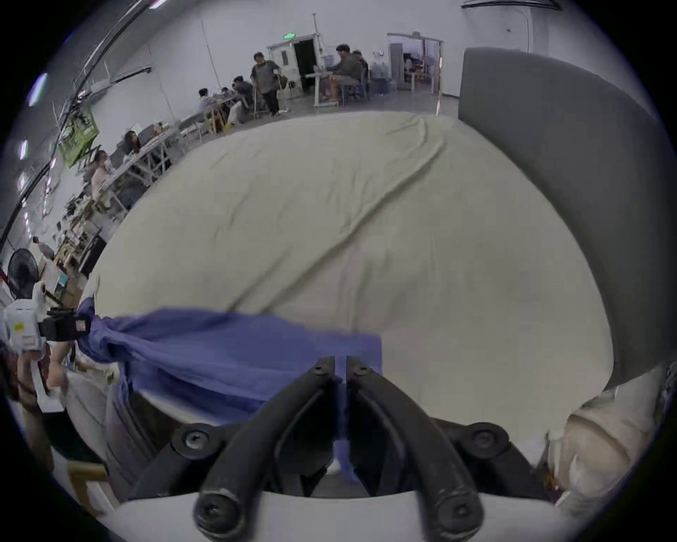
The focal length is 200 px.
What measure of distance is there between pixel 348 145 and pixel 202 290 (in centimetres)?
63.4

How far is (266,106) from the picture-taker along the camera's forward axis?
11.048 feet

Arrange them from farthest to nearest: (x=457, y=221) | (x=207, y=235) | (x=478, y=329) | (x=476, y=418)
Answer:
(x=207, y=235) → (x=457, y=221) → (x=478, y=329) → (x=476, y=418)

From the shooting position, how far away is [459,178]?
1.487 ft

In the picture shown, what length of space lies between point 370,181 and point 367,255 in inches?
9.32

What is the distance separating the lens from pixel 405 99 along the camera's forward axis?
353.7cm

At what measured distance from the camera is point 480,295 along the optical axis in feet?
0.883

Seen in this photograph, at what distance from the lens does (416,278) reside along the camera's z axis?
11.90 inches

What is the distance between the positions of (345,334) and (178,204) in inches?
30.17

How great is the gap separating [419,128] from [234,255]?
89.6 centimetres

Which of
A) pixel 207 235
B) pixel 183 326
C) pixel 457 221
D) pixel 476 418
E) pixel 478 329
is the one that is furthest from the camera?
pixel 207 235

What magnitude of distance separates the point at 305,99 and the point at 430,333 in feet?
20.144

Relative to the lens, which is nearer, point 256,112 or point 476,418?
point 476,418

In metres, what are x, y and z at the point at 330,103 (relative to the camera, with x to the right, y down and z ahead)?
(-0.164, -3.338, 3.098)

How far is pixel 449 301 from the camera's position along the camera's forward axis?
0.895 ft

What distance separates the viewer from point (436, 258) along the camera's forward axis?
31.9 cm

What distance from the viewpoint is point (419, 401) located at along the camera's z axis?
20.3 centimetres

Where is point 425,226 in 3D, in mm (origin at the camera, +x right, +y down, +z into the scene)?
(171, -87, 362)

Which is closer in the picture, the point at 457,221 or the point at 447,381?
the point at 447,381

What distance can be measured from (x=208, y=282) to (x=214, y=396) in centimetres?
25.1

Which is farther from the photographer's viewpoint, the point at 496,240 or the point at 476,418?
the point at 496,240

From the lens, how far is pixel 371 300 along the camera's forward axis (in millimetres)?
291

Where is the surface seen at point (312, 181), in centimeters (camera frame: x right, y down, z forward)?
(-6.9, -23.8, 49.5)
